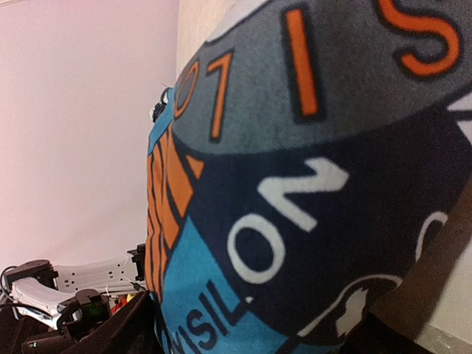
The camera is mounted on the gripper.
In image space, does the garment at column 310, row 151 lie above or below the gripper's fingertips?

above

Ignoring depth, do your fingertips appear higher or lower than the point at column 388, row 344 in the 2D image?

higher

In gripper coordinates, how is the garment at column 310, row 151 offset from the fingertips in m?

right 0.012 m; up 0.072 m; back 0.019 m

